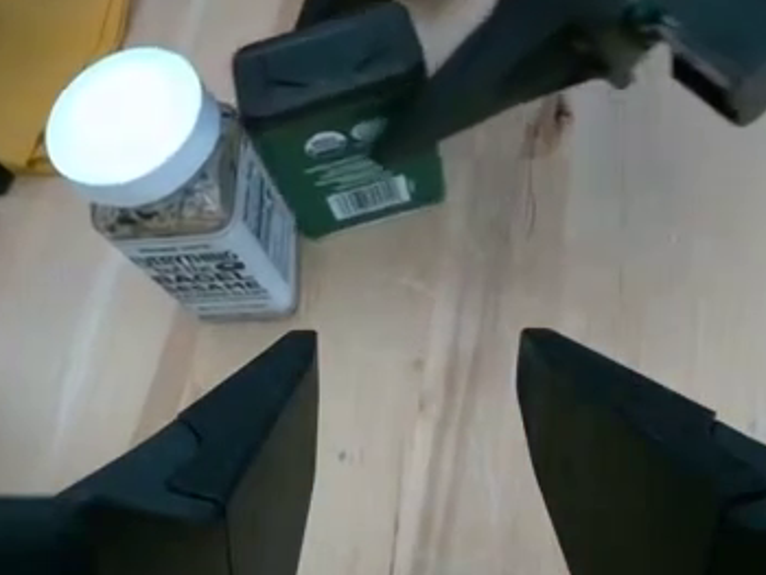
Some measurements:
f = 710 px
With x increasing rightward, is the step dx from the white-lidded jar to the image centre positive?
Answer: Yes.
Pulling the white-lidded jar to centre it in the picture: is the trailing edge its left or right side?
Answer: Left.
